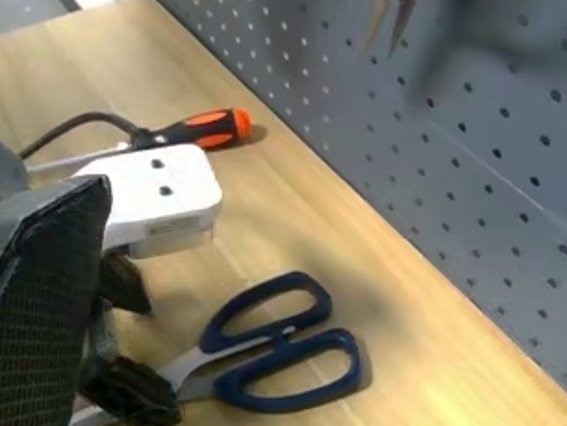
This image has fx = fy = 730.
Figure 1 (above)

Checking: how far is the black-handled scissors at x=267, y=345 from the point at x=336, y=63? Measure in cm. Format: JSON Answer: {"answer_cm": 17.2}
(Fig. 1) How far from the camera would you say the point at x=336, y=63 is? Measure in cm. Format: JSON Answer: {"answer_cm": 44.2}
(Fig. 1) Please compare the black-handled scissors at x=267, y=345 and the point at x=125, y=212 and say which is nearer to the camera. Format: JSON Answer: {"answer": "point at x=125, y=212"}
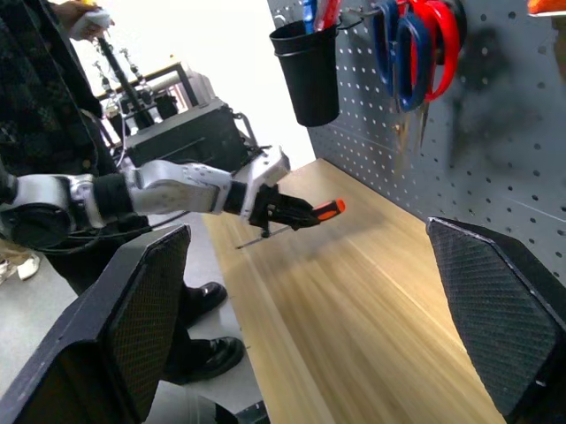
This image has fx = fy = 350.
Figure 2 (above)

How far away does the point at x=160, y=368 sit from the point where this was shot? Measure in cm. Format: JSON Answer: {"answer_cm": 7.8}
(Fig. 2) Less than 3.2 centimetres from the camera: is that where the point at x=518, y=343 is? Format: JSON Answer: {"answer": false}
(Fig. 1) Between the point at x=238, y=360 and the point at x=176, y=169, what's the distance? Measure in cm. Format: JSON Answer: {"answer_cm": 12.4}
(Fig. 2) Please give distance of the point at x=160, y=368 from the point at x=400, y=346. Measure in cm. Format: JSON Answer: {"answer_cm": 32.3}
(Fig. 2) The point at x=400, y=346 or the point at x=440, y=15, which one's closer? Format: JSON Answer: {"answer": "point at x=440, y=15"}
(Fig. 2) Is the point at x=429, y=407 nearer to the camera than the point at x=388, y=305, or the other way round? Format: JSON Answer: {"answer": "point at x=429, y=407"}
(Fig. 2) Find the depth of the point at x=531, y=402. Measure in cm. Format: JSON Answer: {"answer_cm": 6.5}
